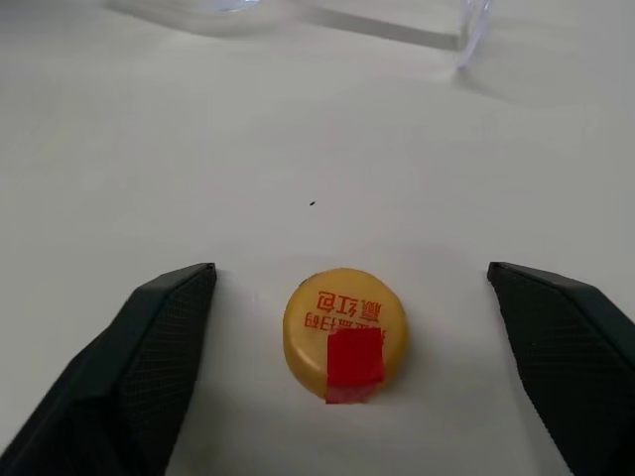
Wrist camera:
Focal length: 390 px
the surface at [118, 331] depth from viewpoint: 0.06 m
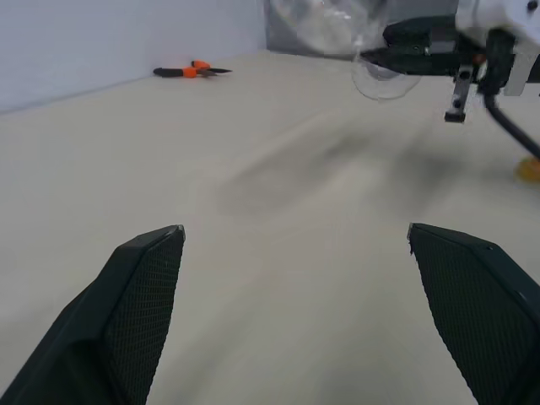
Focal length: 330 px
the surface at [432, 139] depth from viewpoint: 0.39 m
